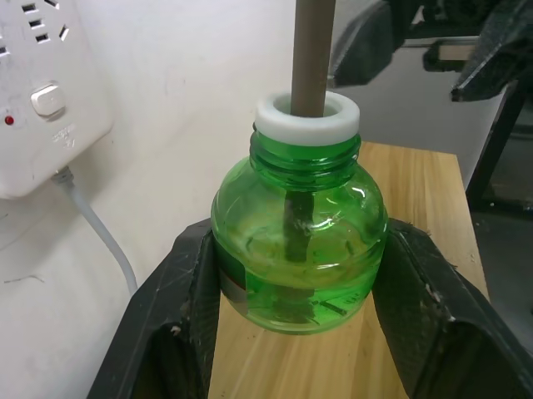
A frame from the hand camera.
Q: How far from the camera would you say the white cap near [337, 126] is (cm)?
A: 6.2 cm
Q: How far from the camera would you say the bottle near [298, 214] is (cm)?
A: 7.0 cm
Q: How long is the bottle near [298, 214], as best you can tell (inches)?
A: 2.3 in
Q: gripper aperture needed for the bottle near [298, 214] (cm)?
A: 4.0 cm
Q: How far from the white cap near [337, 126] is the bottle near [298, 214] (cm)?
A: 2.0 cm
